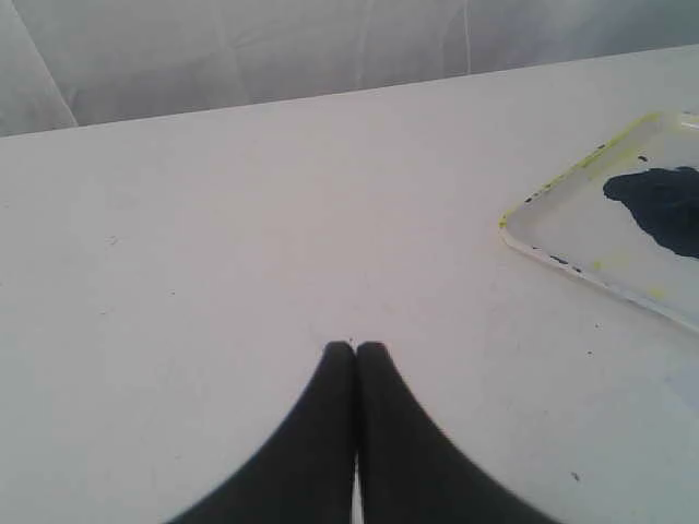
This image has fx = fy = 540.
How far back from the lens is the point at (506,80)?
661mm
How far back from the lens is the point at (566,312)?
337mm
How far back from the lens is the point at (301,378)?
320mm
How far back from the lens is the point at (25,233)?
516mm
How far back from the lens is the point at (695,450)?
253mm
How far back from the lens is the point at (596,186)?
449mm
